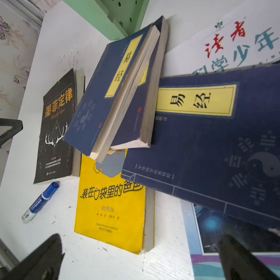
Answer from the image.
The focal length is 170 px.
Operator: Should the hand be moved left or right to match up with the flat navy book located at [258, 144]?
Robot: right
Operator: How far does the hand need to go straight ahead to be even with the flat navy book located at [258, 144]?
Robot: 70 millimeters
